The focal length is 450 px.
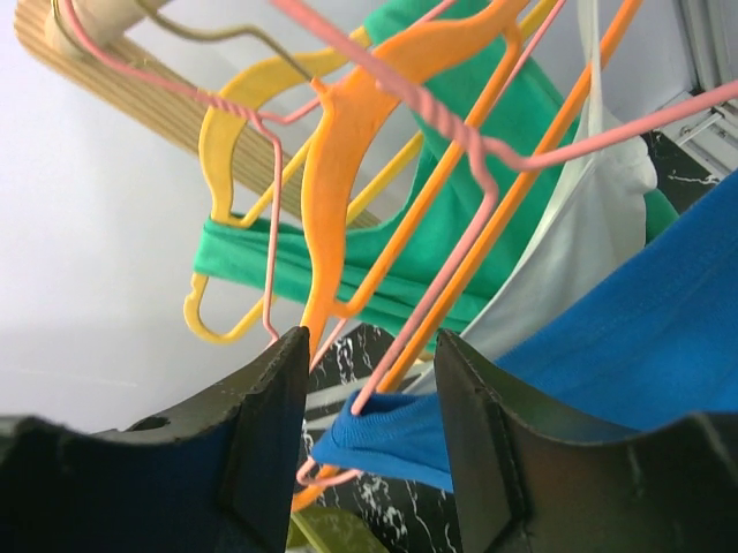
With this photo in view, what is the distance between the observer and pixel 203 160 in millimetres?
291

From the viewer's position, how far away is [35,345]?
66.7 centimetres

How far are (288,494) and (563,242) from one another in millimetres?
243

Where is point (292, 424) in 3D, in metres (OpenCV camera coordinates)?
(-0.022, 0.039, 0.121)

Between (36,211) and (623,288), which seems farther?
(36,211)

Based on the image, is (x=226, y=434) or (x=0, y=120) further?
(x=0, y=120)

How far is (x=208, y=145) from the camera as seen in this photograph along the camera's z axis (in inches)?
11.20

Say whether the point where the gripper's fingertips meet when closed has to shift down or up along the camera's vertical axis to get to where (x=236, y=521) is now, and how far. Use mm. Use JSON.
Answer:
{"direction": "down", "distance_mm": 21}

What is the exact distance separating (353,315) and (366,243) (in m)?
0.170

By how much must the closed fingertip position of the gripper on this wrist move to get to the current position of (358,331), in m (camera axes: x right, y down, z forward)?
(-0.026, 0.072, 0.677)

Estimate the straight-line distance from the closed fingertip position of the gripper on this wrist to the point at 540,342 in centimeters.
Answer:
7.7

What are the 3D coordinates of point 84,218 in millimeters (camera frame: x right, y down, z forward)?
(-344, -75, 532)

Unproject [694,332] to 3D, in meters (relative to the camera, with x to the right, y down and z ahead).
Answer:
(0.138, 0.022, 0.192)

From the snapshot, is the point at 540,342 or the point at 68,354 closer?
the point at 540,342

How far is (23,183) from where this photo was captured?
1.587ft

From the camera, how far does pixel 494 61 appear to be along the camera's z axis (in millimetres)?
281

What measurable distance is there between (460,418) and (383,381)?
11.2 centimetres

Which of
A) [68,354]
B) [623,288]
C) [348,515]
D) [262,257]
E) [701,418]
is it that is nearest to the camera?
[701,418]

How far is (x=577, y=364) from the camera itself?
7.51 inches

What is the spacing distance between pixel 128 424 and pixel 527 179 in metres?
0.936

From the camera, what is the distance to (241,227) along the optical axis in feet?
1.096

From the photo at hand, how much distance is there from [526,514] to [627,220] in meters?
0.308

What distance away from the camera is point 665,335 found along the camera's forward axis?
184mm

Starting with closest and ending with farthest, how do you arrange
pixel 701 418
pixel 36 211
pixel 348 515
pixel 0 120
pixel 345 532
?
pixel 701 418 < pixel 0 120 < pixel 36 211 < pixel 345 532 < pixel 348 515

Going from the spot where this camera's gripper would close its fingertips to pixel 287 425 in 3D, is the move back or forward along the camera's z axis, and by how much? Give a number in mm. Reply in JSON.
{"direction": "back", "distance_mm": 33}

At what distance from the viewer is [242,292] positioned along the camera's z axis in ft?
2.271

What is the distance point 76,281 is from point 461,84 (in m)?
0.567
